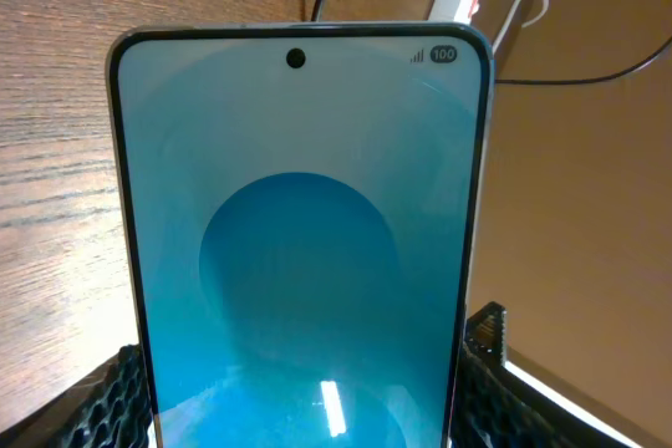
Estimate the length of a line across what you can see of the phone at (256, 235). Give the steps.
Actual size ~ 7.0 cm
Edge pixels: (126, 235), (472, 235)
Size in the image = 472 - 126 = 346 px
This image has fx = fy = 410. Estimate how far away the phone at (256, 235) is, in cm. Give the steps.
Distance from the camera = focal length * actual size / size in the image = 410 * 7.0 / 346 = 8.3 cm
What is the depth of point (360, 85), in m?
0.075
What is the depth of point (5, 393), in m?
0.192
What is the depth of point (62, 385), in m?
0.219
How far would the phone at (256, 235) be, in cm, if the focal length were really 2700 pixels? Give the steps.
Distance from the camera = focal length * actual size / size in the image = 2700 * 7.0 / 346 = 54.6 cm
